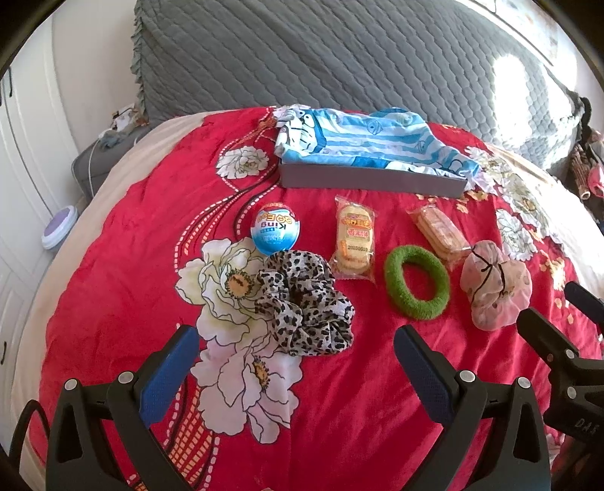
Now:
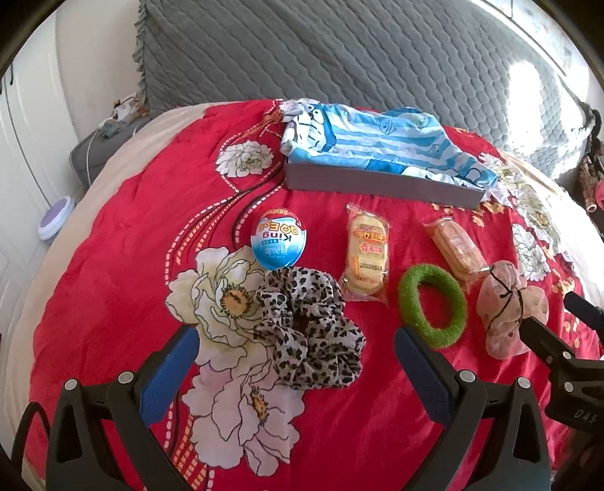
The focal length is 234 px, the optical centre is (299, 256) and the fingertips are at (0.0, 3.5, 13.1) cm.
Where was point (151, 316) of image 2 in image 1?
[162, 302]
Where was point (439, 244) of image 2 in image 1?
[423, 229]
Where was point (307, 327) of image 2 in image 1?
[301, 301]
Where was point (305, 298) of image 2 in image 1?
[299, 276]
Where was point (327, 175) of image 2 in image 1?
[317, 173]
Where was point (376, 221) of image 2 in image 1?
[362, 210]
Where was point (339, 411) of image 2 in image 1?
[334, 379]
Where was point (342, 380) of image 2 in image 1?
[335, 346]
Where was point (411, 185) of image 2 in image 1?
[396, 178]
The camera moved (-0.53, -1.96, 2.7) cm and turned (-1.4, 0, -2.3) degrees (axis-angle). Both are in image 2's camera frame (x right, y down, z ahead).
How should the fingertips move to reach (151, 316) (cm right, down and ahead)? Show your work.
Same point in image 1: (162, 302)
Lens distortion: too large to triangulate
Depth by eye ≈ 16.9 cm
Right of the camera ≈ -12.8 cm
Down from the camera ≈ 5.2 cm
From the fingertips = (right, down, depth) - fingertips = (-12.8, 5.2, 16.9) - (0.0, 3.5, 13.1) = (-12.8, 1.7, 3.8) cm
Would closing now pinch that exact spot? no
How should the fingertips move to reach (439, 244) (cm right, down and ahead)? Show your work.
Same point in image 1: (423, 229)
Lens distortion: too large to triangulate
Depth by eye ≈ 21.5 cm
Right of the camera ≈ 14.9 cm
Down from the camera ≈ -1.3 cm
From the fingertips = (right, down, depth) - fingertips = (14.9, -1.3, 21.5) - (0.0, 3.5, 13.1) = (14.9, -4.8, 8.4) cm
Would closing now pinch that exact spot? no
